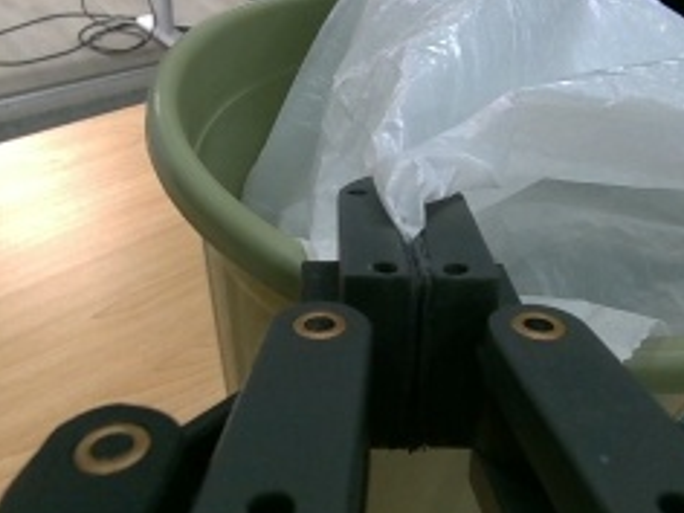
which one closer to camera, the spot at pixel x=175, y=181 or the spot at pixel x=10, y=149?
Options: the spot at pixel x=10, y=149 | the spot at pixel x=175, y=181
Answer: the spot at pixel x=175, y=181
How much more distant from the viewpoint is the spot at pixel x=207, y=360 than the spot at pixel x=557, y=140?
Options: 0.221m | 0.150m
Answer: 0.221m
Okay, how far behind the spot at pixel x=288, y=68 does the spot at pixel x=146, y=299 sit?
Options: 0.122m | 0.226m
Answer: 0.122m
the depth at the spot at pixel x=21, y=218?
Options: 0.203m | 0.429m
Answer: 0.429m
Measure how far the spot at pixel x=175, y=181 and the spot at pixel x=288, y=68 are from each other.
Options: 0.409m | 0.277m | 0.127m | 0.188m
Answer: 0.127m
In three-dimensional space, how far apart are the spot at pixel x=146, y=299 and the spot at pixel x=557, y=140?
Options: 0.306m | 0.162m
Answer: 0.306m
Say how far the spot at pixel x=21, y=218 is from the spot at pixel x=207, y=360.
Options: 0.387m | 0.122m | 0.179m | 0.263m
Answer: 0.179m
